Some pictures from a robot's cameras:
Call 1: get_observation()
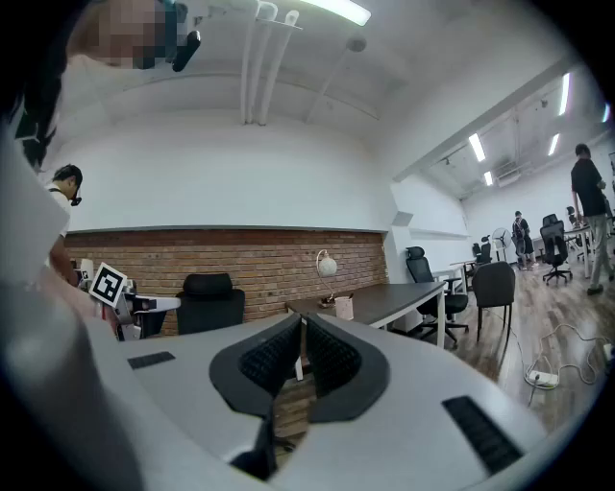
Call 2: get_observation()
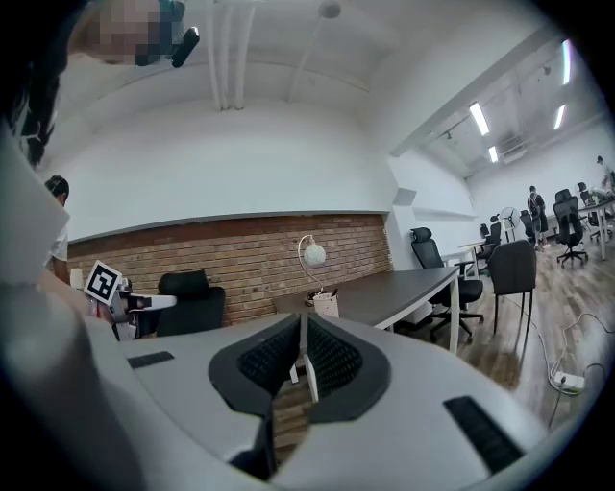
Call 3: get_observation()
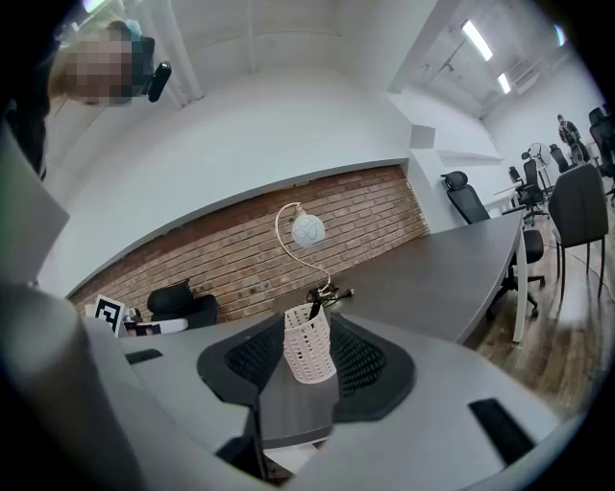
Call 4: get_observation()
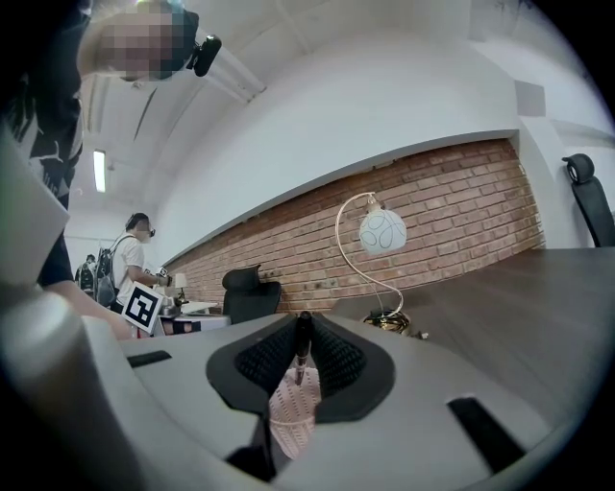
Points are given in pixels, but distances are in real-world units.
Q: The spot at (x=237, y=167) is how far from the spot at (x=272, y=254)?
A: 0.83 meters
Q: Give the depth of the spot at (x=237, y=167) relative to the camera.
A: 1.11 meters
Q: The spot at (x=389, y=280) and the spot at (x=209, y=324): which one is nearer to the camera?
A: the spot at (x=209, y=324)
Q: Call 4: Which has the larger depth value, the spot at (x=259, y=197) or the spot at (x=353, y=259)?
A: the spot at (x=259, y=197)
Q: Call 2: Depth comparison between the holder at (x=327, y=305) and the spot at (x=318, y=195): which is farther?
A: the spot at (x=318, y=195)
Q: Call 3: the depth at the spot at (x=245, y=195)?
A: 0.88 meters
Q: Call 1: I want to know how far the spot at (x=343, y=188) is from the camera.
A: 1.70 meters
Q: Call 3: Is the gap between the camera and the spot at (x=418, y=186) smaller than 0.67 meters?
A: no
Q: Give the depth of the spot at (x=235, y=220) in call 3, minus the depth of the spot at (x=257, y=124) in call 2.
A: -0.36 meters
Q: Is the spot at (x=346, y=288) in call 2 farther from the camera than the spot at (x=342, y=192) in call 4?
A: yes
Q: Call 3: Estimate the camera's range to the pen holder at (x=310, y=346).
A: 0.17 meters
